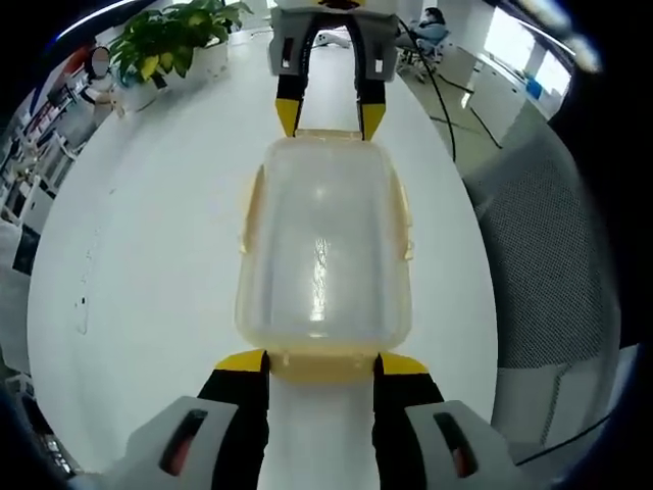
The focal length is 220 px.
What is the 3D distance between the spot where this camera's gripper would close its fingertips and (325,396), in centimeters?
8.6

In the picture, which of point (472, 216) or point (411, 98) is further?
point (411, 98)

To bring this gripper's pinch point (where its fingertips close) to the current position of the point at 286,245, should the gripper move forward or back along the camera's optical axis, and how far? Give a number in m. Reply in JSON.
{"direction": "forward", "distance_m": 0.066}

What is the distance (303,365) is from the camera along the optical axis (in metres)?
0.107

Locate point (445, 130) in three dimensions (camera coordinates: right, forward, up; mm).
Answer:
(1172, 1592, 1178)

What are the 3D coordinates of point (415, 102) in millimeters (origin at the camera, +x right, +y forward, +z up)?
(194, 344, 316)

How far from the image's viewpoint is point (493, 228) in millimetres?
241

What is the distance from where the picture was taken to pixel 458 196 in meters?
0.250

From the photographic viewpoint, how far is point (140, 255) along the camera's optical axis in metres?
0.207

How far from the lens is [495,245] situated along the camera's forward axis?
23.9 cm

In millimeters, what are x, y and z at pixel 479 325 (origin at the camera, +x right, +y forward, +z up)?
(175, 187, -81)

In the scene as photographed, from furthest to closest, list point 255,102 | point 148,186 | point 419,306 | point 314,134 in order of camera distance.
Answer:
point 255,102 > point 148,186 > point 419,306 > point 314,134

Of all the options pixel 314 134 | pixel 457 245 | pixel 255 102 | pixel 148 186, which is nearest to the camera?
pixel 314 134

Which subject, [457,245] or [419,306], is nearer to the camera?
[419,306]

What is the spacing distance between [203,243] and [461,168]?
1.881m

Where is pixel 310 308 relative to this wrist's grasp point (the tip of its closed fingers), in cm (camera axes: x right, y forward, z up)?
(-0.7, 4.2, 0.7)

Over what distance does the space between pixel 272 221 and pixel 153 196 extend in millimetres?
217

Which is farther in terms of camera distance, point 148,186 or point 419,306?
point 148,186

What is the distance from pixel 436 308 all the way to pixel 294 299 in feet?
0.465

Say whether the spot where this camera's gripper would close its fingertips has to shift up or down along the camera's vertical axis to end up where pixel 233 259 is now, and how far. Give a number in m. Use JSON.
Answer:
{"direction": "up", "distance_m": 0.043}

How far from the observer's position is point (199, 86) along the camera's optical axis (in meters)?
0.382

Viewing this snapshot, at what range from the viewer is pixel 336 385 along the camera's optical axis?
0.166 metres

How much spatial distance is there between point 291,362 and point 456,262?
0.677ft

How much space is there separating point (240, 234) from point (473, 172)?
328 mm

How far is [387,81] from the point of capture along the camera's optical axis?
0.421 feet

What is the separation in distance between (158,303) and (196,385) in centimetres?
9.9

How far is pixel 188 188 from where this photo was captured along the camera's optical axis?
0.244 meters
